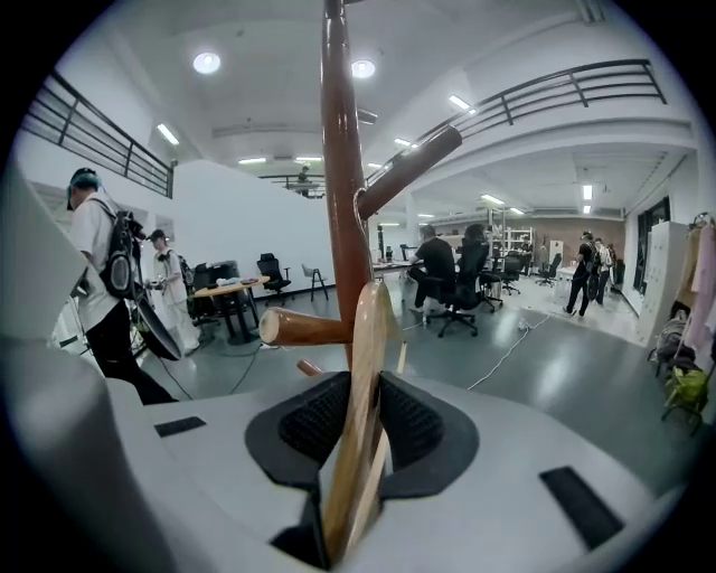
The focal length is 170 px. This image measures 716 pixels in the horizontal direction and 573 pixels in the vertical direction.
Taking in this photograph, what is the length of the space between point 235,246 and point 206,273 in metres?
0.953

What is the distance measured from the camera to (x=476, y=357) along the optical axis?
54.43 inches

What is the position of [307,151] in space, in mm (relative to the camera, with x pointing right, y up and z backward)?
(-2523, 6167, -6176)

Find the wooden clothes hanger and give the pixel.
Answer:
(361, 368)

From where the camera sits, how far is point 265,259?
142.25 inches

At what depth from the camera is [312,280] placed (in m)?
3.598

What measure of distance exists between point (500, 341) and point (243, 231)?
16.322 ft

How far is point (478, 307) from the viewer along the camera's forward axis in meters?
2.565

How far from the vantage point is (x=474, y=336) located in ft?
5.724

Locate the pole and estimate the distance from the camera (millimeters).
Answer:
(342, 168), 106 millimeters

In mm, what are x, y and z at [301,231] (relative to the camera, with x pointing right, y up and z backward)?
(-1599, 1493, -4112)

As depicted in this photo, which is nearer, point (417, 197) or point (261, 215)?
point (261, 215)

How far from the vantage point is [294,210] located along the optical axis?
393.2 cm

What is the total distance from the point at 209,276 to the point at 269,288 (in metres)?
1.235

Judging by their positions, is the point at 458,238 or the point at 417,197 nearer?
the point at 458,238

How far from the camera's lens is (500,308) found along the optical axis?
241.4cm

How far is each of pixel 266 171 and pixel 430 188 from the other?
7.406 m

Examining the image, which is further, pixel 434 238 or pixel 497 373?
pixel 434 238

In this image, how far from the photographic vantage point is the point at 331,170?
0.354 ft

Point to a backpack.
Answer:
(120,266)
